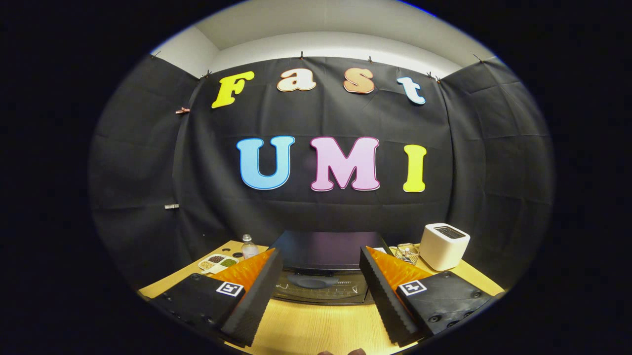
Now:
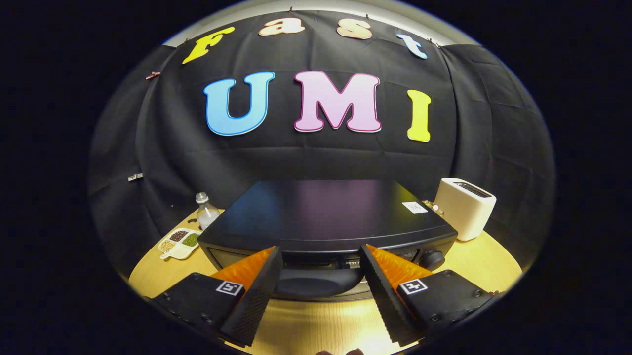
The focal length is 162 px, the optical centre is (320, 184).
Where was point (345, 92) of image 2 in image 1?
[350, 157]
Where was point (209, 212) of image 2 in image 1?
[251, 247]
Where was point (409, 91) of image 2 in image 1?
[405, 147]
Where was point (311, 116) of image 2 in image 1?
[323, 178]
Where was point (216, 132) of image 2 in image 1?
[249, 185]
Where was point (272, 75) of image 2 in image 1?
[293, 139]
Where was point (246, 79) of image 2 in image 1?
[271, 141]
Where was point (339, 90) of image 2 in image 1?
[346, 155]
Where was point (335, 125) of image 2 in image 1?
[343, 186]
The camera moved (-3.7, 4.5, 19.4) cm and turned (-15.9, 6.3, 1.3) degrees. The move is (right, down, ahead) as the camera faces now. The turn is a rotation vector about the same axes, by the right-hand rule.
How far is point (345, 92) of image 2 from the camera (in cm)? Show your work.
Same point in image 1: (350, 157)
Lens distortion: too large to triangulate
Depth by eye ≈ 55.2 cm
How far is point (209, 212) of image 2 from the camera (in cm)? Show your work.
Same point in image 1: (251, 247)
Lens distortion: too large to triangulate
Depth by eye ≈ 26.8 cm
